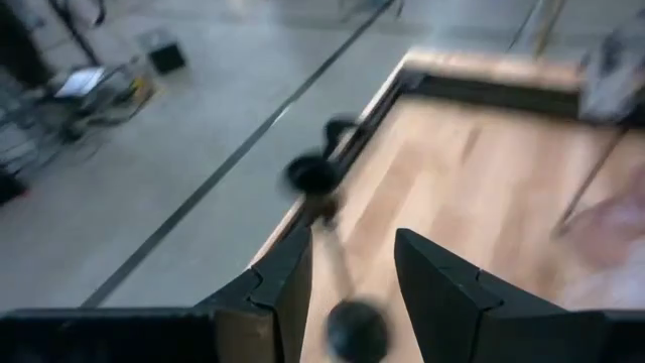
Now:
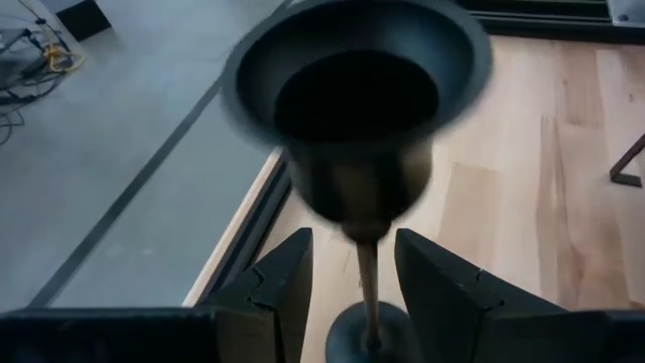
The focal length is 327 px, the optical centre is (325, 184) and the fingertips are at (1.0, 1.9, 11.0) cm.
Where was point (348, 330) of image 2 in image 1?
[346, 331]
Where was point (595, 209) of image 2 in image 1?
[538, 258]
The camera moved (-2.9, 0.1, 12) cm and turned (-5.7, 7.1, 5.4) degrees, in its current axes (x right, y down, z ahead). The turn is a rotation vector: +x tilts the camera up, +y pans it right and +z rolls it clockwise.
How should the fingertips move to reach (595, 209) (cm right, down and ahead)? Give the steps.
In image 1: (538, 258)
Lens distortion: small
Corrected for the turn = (538, 258) rotated by (5.7, -7.1, -5.4) degrees = (486, 204)
Disparity in x = 486 − 595 = -109 px
Pixels from centre = 486 − 325 = 161 px
Depth = (focal length × move right − pixels from centre × move ahead) ÷ disparity = (327 × (-2.9) − 161 × 12) ÷ (-109) = (-948.3 − 1932) ÷ (-109) = -2880.3 ÷ (-109) = 26.4 cm
Right of the camera ≈ 22.1 cm
Down from the camera ≈ 2.1 cm
Offset = (right, down, depth) − fingertips = (22.1, 2.1, 26.4) − (1.0, 1.9, 11.0) = (21.1, 0.2, 15.4) cm
Between the fingers? no
